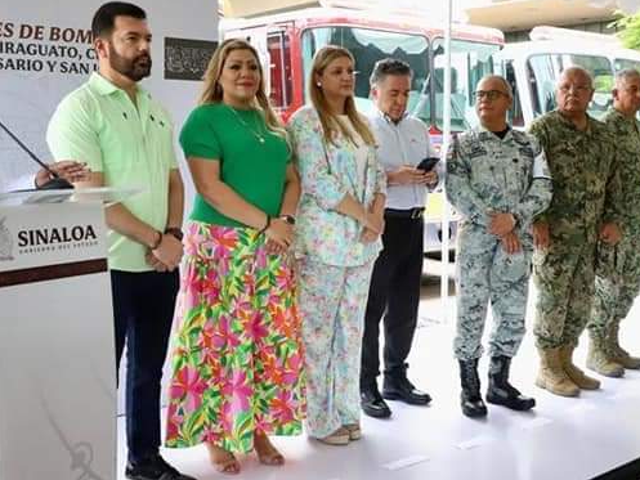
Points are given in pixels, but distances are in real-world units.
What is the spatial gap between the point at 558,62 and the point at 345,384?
5.92 metres

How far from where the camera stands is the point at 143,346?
2.51 m

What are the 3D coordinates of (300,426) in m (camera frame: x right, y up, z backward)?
(-0.07, -0.64, -2.87)

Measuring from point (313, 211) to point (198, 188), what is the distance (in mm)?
457

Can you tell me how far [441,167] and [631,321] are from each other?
7.98 feet

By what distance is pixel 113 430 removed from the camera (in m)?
1.82

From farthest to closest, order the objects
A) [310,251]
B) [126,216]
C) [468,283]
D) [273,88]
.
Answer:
1. [273,88]
2. [468,283]
3. [310,251]
4. [126,216]

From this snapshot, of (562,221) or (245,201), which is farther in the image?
(562,221)

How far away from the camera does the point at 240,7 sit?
73.1 feet

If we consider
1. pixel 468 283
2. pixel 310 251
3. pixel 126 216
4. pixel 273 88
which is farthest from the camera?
pixel 273 88

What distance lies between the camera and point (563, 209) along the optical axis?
140 inches

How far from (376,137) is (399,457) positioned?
123 centimetres

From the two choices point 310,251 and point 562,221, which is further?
point 562,221

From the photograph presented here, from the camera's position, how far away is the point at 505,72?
26.3ft

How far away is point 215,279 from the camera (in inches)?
104

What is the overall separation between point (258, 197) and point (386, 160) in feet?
2.87

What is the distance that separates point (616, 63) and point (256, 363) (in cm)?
710

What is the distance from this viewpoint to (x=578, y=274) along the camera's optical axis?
369 centimetres

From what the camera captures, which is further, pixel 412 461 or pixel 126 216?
pixel 412 461

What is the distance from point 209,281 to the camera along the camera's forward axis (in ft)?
8.70

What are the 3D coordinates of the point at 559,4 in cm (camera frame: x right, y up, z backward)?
(477, 469, -1615)

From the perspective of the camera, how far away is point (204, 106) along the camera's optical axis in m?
2.61

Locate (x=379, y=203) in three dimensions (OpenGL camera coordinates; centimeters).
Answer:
(21, 13, -298)
